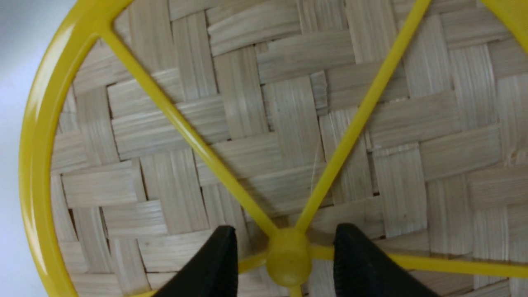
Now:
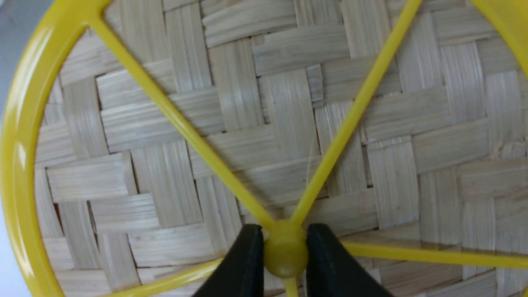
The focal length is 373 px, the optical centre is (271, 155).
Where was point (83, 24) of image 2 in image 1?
moved
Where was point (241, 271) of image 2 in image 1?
on the gripper
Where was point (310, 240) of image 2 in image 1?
on the gripper
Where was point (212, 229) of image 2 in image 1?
out of view
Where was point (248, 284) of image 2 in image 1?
on the gripper
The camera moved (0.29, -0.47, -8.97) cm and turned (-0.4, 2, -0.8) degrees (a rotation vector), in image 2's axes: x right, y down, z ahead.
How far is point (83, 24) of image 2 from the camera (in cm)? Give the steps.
Match in image 1: it moved, so can't triangulate
Depth by eye ≈ 13.2 cm
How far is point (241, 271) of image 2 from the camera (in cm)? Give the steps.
Match in image 1: it moves with the camera, so can't triangulate
Depth by eye ≈ 8.6 cm
